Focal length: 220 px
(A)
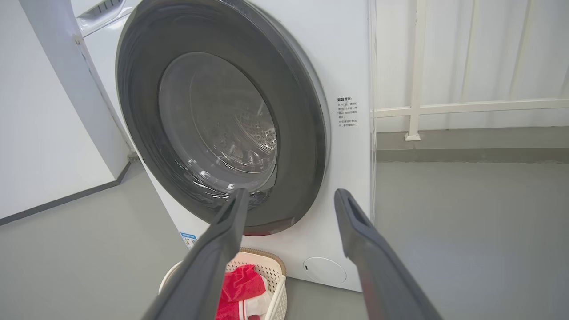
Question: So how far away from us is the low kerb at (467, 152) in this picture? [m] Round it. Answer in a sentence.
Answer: The low kerb at (467, 152) has a depth from the camera of 0.94 m.

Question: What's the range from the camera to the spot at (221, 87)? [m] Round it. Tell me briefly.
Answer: The spot at (221, 87) sits 0.42 m from the camera.

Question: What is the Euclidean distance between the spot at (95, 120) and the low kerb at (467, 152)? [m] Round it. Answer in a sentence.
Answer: A straight line from the spot at (95, 120) to the low kerb at (467, 152) would be 2.16 m long.

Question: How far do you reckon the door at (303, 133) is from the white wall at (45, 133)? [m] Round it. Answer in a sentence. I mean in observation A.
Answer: The door at (303, 133) and the white wall at (45, 133) sit about 1.72 m from each other.

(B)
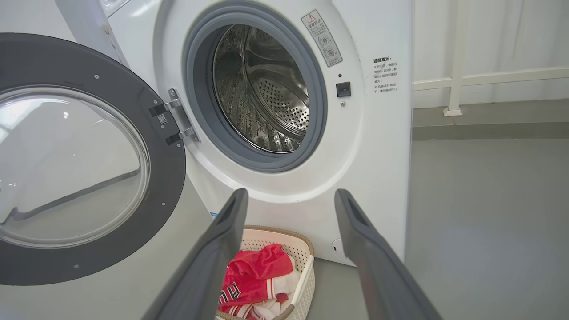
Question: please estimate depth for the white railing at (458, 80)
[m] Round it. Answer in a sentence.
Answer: The range from the camera to the white railing at (458, 80) is 0.87 m.

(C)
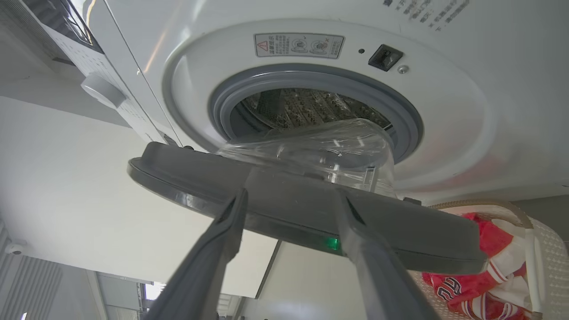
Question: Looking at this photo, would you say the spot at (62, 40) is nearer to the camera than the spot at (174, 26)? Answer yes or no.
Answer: No

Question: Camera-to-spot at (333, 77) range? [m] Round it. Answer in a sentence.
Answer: Relative to the camera, the spot at (333, 77) sits at a depth of 0.22 m.

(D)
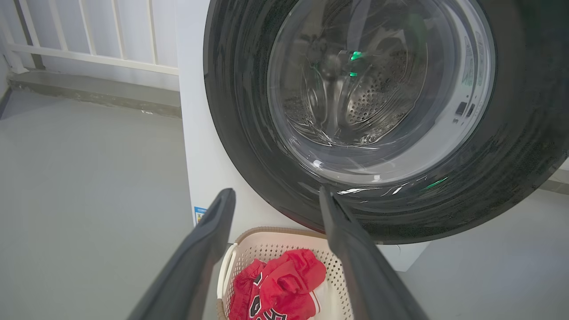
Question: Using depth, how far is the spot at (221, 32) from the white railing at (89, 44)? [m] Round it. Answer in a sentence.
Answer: The spot at (221, 32) and the white railing at (89, 44) are 1.22 m apart.

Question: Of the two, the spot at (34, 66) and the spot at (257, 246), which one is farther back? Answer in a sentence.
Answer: Between the spot at (257, 246) and the spot at (34, 66), the one that lies farther from the camera is the spot at (34, 66).

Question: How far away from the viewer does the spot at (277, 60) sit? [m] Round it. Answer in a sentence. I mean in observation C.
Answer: The picture puts the spot at (277, 60) at a depth of 0.21 m.

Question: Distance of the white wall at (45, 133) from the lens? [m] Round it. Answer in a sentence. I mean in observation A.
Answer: The white wall at (45, 133) has a depth from the camera of 1.24 m.

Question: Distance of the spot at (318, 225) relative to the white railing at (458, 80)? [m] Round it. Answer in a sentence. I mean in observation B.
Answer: The segment joining the white railing at (458, 80) and the spot at (318, 225) has a length of 0.88 m.

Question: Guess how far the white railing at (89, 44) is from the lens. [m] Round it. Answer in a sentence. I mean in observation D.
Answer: The range from the camera to the white railing at (89, 44) is 1.07 m.

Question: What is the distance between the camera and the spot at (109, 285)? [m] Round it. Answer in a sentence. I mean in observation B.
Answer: In camera coordinates, the spot at (109, 285) has a depth of 0.71 m.

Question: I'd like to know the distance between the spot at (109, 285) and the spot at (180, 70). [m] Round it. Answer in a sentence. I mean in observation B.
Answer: The 3D distance between the spot at (109, 285) and the spot at (180, 70) comes to 0.76 m.

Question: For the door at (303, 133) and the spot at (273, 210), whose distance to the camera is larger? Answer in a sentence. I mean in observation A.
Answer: Looking at the door at (303, 133) and the spot at (273, 210), the one further back is the spot at (273, 210).

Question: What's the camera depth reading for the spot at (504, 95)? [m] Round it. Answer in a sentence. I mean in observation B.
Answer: The z-distance from the camera to the spot at (504, 95) is 0.90 m.

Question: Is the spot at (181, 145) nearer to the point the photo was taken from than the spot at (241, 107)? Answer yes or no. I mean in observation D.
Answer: No

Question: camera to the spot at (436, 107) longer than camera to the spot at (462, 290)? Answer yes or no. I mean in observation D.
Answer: No

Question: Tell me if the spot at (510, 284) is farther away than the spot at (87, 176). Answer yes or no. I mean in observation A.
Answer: No

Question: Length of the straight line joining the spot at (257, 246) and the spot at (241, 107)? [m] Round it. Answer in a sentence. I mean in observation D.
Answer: The real-world distance between the spot at (257, 246) and the spot at (241, 107) is approximately 0.32 m.

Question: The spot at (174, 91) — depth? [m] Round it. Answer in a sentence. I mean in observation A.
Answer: The picture puts the spot at (174, 91) at a depth of 0.46 m.

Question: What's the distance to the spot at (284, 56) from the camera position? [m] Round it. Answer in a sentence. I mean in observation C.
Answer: The estimated depth of the spot at (284, 56) from the camera is 0.20 m.

